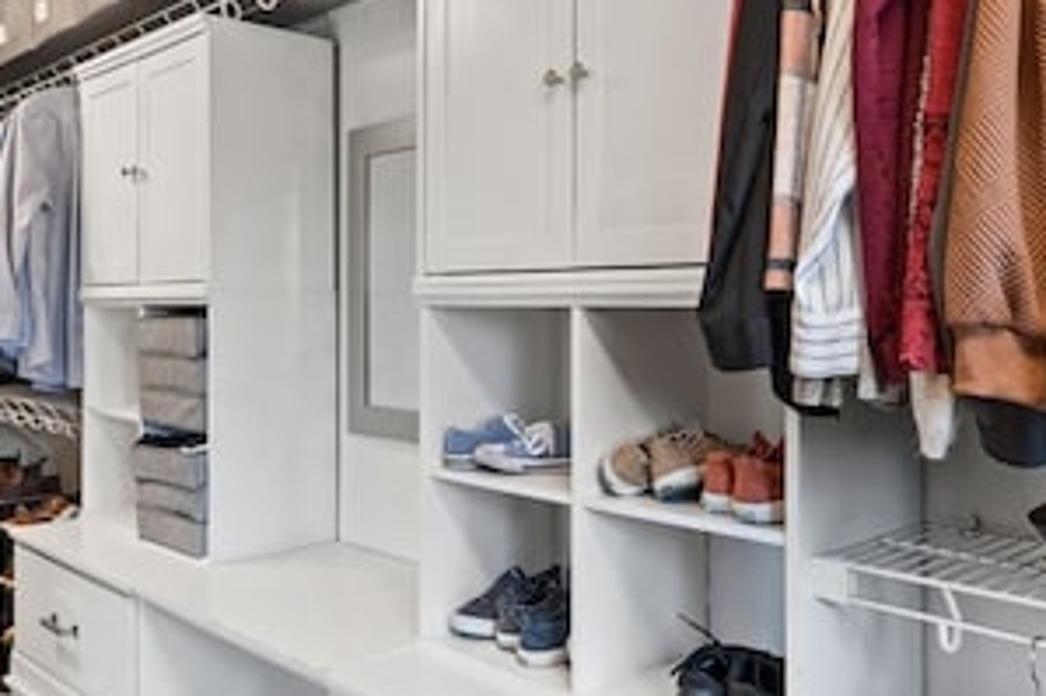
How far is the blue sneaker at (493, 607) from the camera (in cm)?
177.8
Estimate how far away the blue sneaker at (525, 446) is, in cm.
174.6
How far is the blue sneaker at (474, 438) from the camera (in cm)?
179.8
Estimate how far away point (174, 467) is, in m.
2.475
